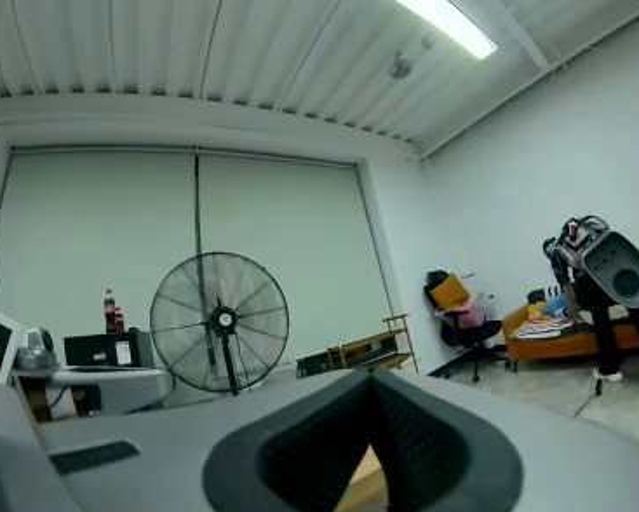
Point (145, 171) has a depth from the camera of 6.7 feet.
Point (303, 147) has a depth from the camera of 8.2 feet.
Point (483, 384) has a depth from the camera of 6.1 feet.
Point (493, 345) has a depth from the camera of 8.2 feet.
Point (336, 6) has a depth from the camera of 4.5 feet.
